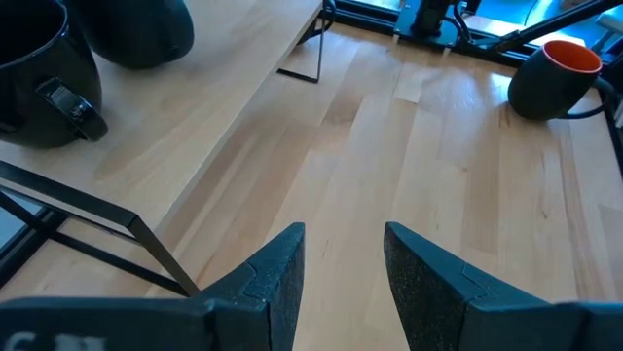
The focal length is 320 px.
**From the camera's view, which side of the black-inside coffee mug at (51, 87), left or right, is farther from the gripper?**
left

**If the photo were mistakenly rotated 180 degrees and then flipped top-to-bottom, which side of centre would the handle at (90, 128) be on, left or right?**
right

